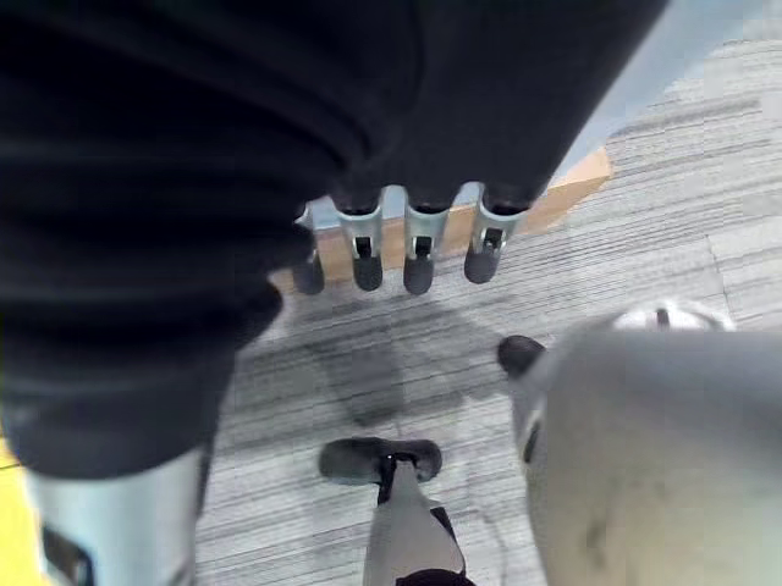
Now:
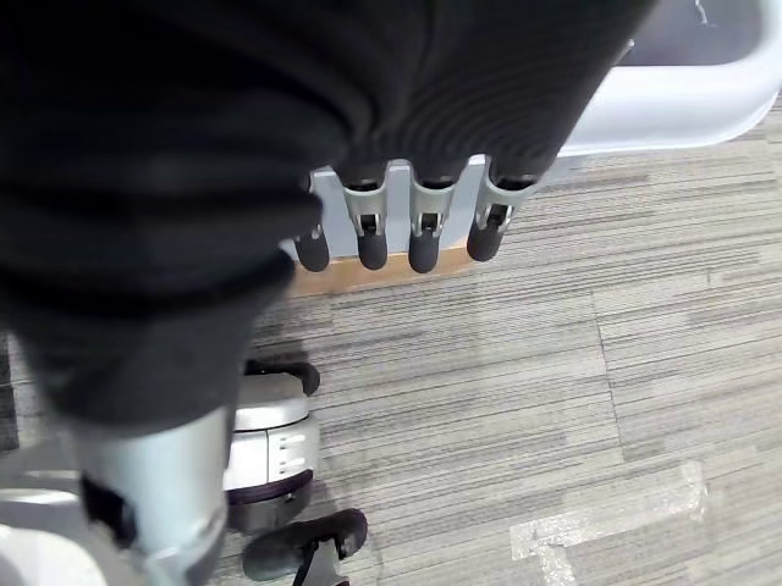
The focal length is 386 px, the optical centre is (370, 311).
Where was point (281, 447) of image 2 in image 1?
moved
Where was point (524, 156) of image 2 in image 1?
on the gripper
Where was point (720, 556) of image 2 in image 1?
out of view
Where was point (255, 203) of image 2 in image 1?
on the gripper
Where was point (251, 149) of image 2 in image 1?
on the gripper
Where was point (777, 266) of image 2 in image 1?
out of view
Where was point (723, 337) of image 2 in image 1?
out of view
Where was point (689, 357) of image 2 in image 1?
out of view
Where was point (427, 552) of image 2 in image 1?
hidden
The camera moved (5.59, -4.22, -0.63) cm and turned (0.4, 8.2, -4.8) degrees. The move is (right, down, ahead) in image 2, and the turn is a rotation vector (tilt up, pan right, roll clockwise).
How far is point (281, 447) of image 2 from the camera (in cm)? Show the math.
In image 1: it moved, so can't triangulate
Estimated depth ≈ 30.1 cm
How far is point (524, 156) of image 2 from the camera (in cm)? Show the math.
In image 1: it moves with the camera, so can't triangulate
Estimated depth ≈ 9.6 cm
